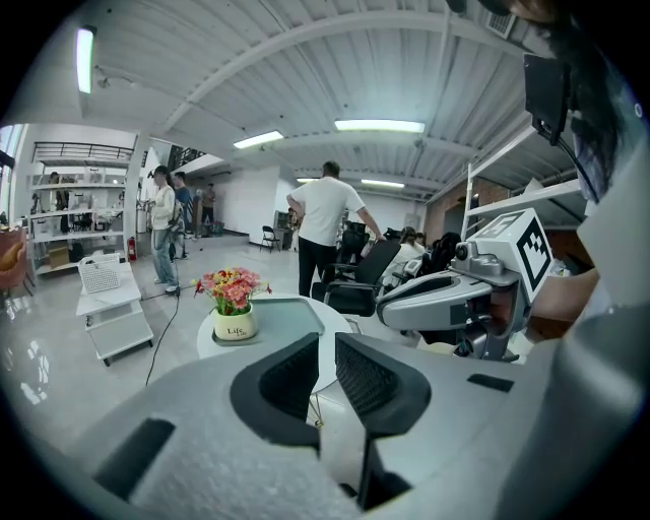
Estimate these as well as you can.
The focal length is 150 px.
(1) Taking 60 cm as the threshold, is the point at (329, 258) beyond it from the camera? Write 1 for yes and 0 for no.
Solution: 1
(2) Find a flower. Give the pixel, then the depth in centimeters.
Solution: (235, 302), 33 cm
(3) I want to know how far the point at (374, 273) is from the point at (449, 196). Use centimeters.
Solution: About 402 cm
